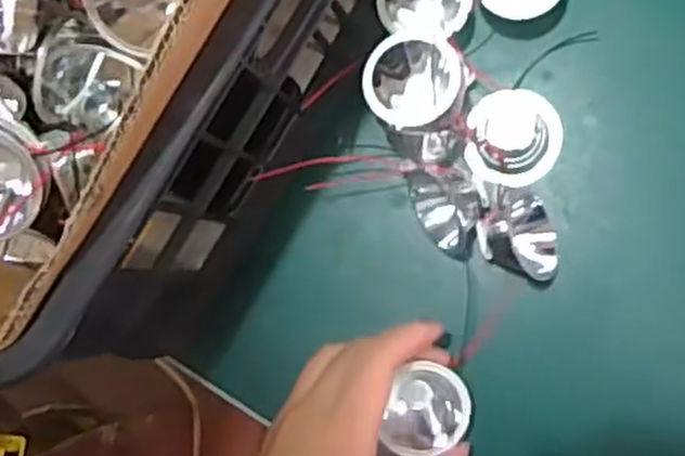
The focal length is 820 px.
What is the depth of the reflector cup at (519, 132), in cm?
40.0
